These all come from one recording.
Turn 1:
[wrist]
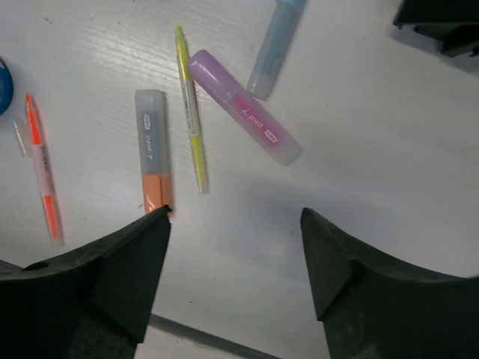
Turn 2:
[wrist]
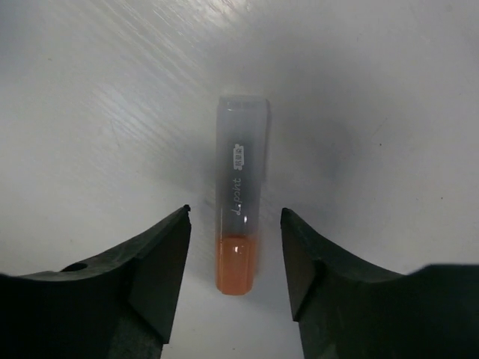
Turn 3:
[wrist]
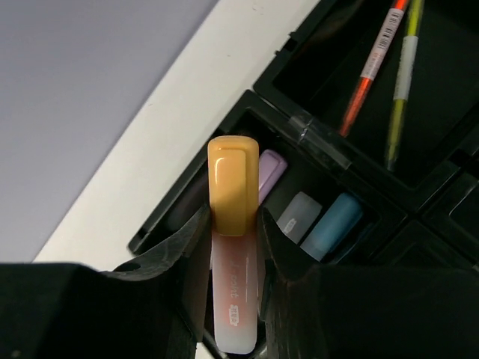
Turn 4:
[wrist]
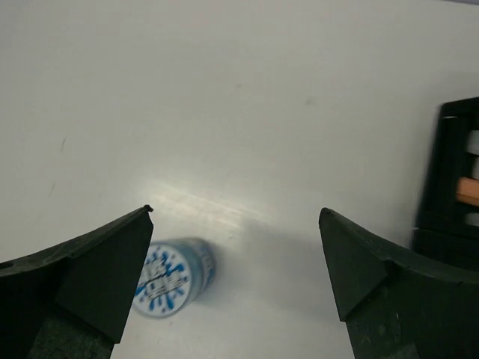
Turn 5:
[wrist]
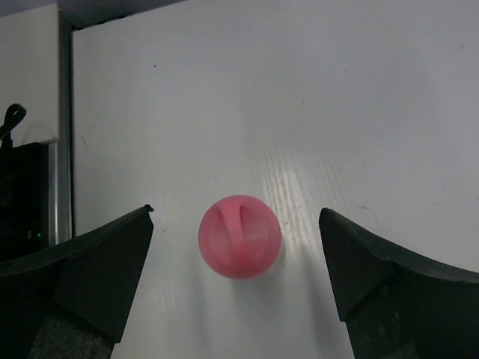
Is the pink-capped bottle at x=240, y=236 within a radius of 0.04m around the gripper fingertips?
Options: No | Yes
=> Yes
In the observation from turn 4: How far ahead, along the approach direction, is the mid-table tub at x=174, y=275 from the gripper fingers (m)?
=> 0.013m.
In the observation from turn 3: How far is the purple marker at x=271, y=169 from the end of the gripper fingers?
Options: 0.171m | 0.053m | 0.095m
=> 0.095m
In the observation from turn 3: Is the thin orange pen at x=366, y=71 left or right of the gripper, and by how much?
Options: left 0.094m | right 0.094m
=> right 0.094m
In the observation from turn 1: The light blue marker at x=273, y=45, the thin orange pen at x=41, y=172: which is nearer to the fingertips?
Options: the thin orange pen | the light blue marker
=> the light blue marker
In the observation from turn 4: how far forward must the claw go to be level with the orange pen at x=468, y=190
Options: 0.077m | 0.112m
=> 0.077m
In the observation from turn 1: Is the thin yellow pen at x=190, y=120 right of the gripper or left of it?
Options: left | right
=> left
